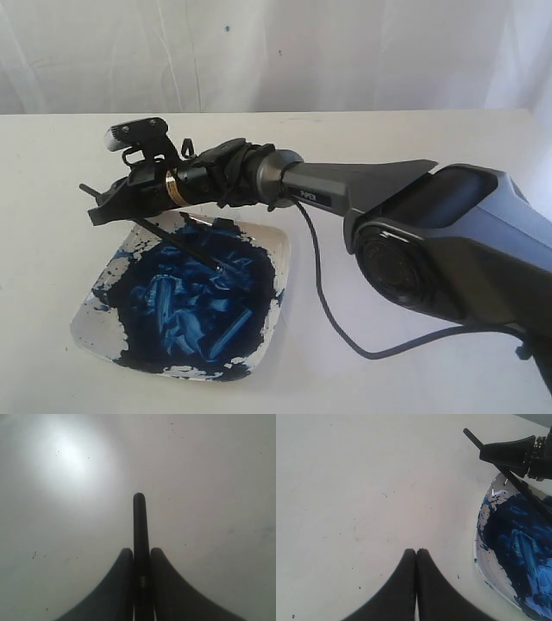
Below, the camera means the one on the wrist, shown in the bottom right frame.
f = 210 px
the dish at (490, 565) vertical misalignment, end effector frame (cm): 8.6 down
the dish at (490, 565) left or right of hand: right
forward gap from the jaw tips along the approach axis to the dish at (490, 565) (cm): 12.0
